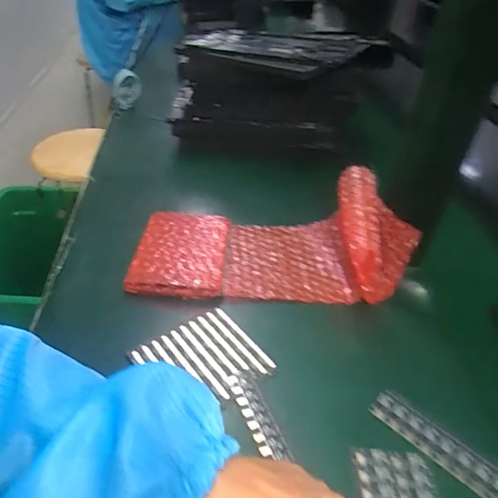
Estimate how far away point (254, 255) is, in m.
0.407
